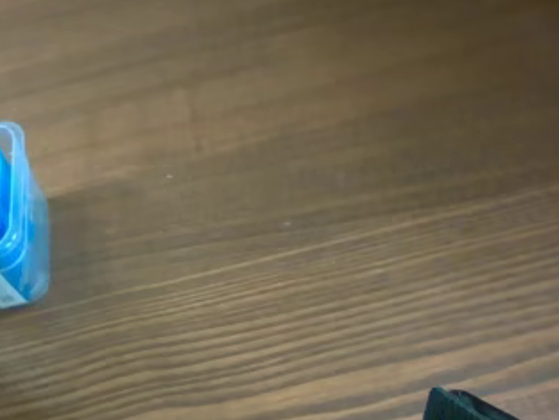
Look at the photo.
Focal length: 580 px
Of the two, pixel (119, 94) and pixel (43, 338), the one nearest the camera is pixel (43, 338).
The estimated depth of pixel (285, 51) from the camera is 24 in.
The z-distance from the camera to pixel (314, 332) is 18 in.
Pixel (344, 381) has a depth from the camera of 17 in.
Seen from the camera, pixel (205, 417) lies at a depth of 16 in.
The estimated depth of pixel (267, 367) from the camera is 17 in.
